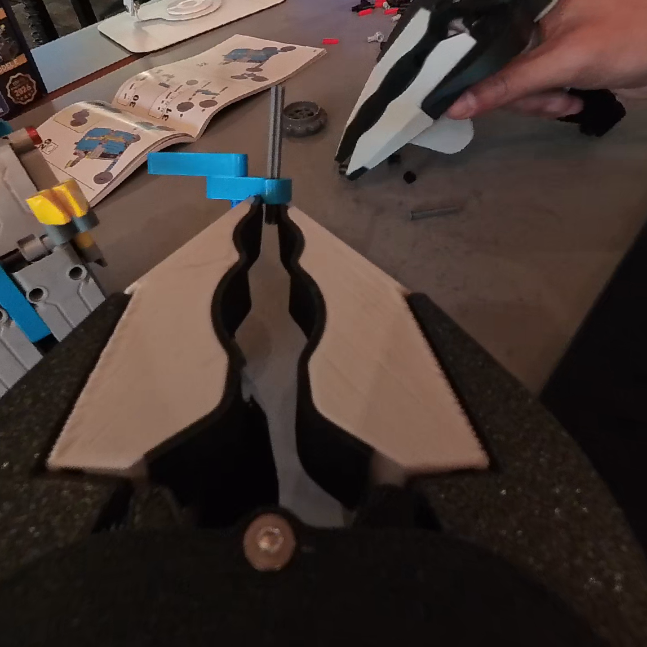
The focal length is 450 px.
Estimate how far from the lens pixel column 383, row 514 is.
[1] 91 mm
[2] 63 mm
2
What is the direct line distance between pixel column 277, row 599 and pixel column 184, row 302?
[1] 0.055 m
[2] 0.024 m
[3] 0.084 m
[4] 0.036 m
1
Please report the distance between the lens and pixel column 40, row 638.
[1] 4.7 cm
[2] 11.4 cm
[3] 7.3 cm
1
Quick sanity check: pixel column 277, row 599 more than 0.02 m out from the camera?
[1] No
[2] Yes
2
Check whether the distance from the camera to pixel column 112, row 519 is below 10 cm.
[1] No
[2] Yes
2
